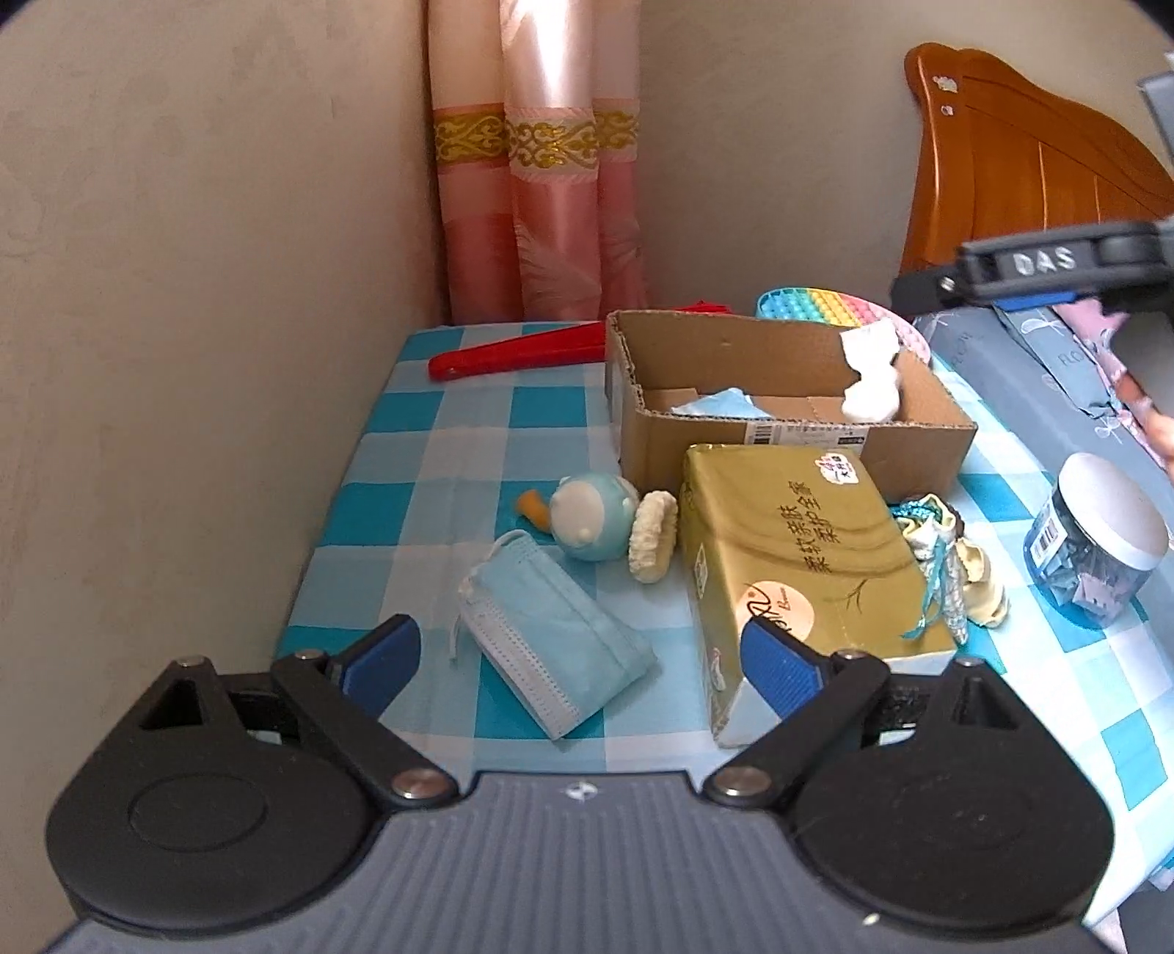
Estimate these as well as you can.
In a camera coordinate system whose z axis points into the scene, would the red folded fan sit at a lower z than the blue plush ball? no
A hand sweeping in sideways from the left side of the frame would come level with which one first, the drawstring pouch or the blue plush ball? the blue plush ball
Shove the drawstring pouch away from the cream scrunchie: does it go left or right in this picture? right
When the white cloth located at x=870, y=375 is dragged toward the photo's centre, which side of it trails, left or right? right
